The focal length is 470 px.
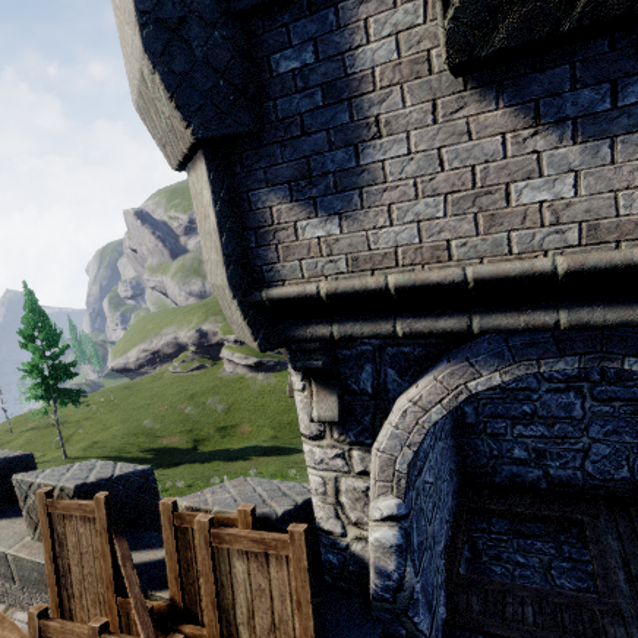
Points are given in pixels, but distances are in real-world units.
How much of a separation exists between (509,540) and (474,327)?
22.0 ft

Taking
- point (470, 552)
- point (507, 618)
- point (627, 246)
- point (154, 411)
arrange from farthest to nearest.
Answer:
point (154, 411), point (470, 552), point (507, 618), point (627, 246)

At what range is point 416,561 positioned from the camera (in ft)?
14.6

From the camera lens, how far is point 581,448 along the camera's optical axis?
25.4 feet

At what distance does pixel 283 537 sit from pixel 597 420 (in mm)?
5580

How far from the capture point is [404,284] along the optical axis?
3.46 metres

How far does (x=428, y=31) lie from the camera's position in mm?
3083

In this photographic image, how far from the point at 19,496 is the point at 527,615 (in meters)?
6.86

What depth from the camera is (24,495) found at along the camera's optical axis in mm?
6258

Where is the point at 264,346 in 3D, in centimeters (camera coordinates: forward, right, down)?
(407, -50, 24)

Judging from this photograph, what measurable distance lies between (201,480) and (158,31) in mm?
32567

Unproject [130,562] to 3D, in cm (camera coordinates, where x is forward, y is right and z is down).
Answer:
(500, -212, 274)

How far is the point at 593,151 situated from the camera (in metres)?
2.95

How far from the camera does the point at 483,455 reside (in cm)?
834

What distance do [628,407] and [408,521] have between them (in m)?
4.80

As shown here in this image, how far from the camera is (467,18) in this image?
2.69 metres

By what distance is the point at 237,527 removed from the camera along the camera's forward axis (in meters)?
4.65

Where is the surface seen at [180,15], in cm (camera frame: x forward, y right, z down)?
(326, -99, -214)

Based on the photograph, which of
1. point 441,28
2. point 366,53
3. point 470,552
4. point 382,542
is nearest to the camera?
point 441,28

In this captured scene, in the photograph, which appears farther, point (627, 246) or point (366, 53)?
point (366, 53)

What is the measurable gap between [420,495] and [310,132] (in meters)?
3.56

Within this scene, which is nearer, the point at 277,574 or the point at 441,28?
the point at 441,28

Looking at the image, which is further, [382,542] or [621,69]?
[382,542]
